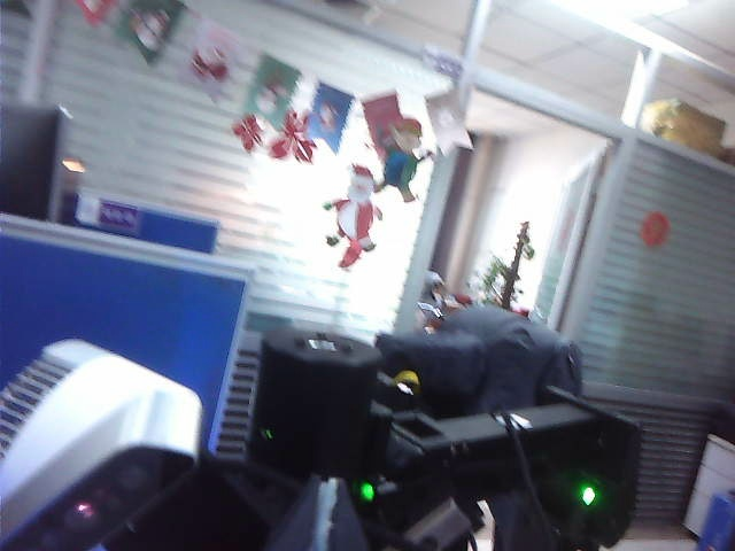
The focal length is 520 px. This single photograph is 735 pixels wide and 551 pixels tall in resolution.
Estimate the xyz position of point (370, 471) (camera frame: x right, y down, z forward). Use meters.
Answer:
(-0.004, 0.102, 0.274)

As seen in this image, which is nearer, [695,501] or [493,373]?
[493,373]

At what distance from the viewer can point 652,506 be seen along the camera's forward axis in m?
2.506

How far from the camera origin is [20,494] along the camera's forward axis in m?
0.154

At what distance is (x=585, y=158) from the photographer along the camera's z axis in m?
2.371

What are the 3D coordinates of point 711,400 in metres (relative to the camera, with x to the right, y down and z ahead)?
(1.608, 0.593, 2.519)

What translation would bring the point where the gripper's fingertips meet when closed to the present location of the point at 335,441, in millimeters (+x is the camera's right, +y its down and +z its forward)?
(-11, 43, 160)

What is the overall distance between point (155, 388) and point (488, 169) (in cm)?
332.0

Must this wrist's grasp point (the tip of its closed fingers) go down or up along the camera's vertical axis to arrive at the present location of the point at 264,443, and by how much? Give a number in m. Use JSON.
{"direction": "down", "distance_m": 0.048}

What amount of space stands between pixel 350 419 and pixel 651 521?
2848mm

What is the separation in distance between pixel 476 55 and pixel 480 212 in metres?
1.414

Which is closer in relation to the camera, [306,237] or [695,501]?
[306,237]

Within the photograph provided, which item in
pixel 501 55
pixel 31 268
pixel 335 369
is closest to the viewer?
pixel 335 369

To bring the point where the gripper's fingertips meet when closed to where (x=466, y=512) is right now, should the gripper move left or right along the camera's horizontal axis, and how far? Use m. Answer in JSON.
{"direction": "right", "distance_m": 0.063}

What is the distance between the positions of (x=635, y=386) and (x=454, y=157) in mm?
1374

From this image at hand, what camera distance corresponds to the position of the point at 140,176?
65.39 inches

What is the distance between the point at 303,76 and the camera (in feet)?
5.731

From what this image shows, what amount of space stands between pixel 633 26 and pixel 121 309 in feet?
7.249

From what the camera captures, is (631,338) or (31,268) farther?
(631,338)

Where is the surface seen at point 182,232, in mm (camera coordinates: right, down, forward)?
(-597, -136, 1599)

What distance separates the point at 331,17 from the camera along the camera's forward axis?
1745 millimetres

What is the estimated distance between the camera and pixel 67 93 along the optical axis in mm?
1565

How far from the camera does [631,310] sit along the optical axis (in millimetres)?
2308

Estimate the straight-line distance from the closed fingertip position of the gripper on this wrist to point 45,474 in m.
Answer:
0.106

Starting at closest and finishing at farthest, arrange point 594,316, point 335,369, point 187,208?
point 335,369 → point 187,208 → point 594,316

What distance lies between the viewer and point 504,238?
3.285 m

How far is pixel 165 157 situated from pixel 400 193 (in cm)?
79.7
